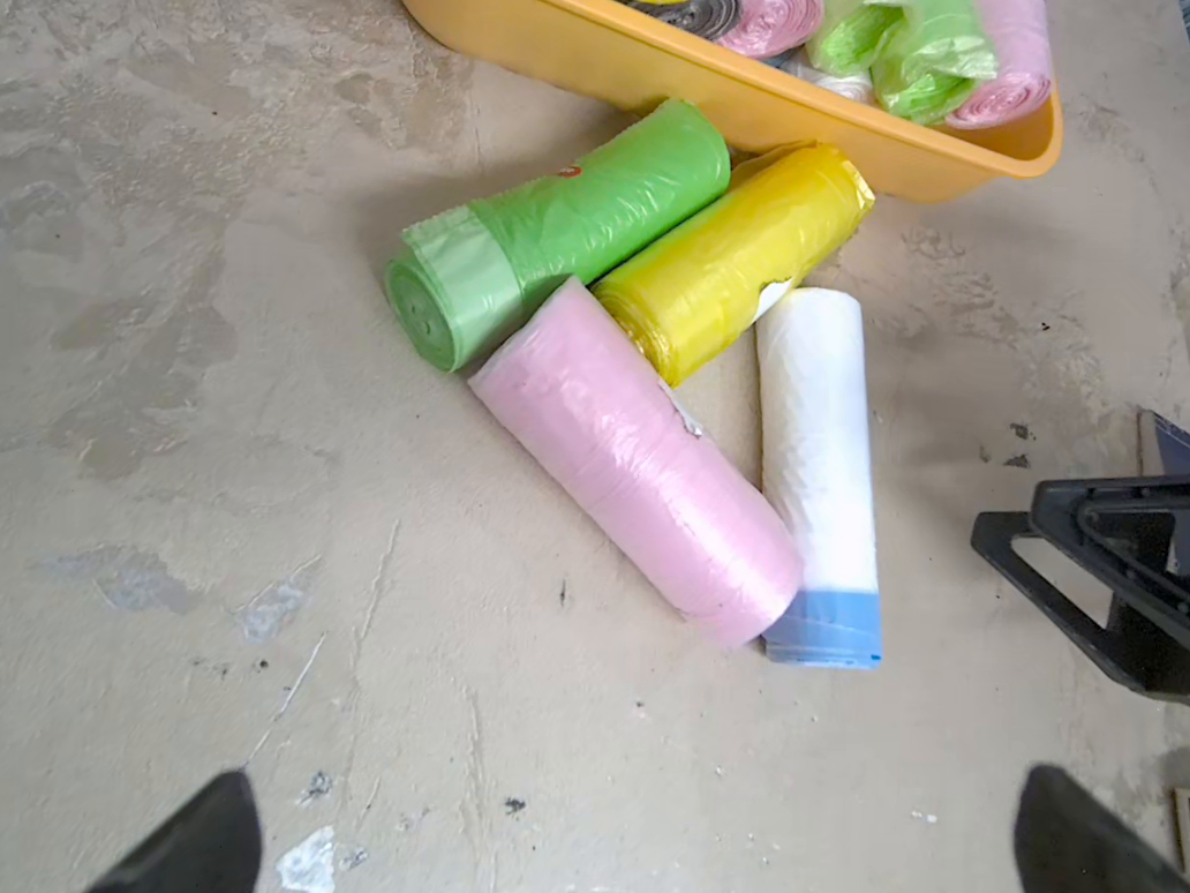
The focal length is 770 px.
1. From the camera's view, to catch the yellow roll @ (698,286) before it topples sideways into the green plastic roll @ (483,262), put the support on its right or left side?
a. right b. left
b. left
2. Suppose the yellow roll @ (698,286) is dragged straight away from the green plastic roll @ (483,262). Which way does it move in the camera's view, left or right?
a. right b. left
a. right
